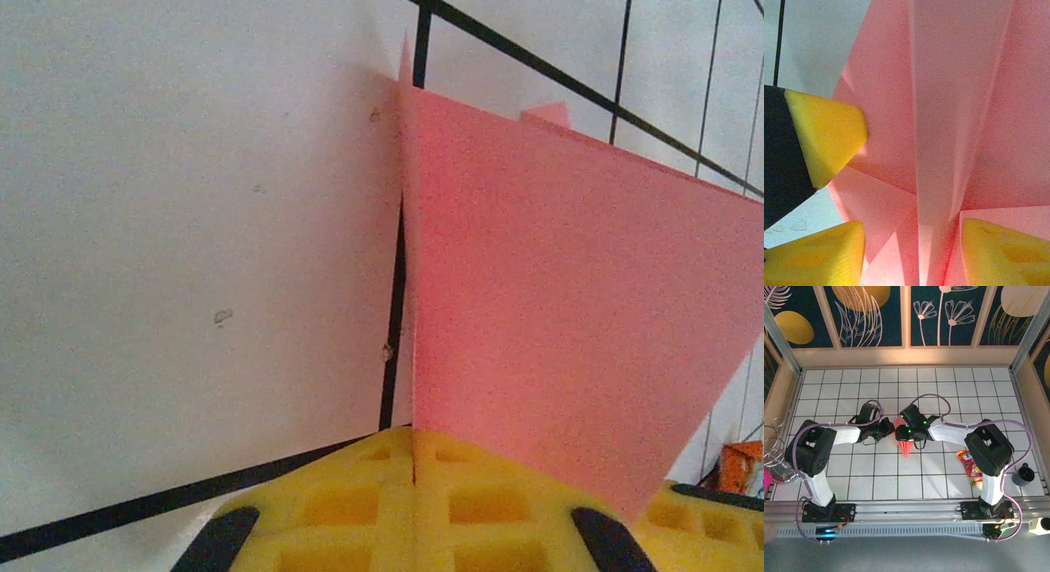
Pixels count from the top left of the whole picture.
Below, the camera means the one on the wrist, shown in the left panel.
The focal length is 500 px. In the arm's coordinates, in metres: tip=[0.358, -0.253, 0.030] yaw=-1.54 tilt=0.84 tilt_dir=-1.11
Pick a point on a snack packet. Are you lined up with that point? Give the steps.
Snack packet: pixel (742, 466)
Going straight down, the gripper lands at: (341, 421)
Error right in the image ≈ 0.344 m
Error up in the image ≈ -0.141 m
Image right, in the arm's axes = (cos(yaw), sin(yaw)) = (cos(-1.54), sin(-1.54)) = (0.031, -1.000)
Image up, in the arm's axes = (-sin(yaw), cos(yaw)) = (1.000, 0.031)
Move = error right * image right + error up * image up = 0.344 * (0.031, -1.000) + (-0.141) * (1.000, 0.031) = (-0.130, -0.348) m
Target = tip + move = (0.358, -0.253) + (-0.130, -0.348) = (0.228, -0.601) m
Length of the move = sqrt((-0.130)^2 + (-0.348)^2) = 0.371 m
Lined up (within 0.02 m)? 0.371 >= 0.02, so no
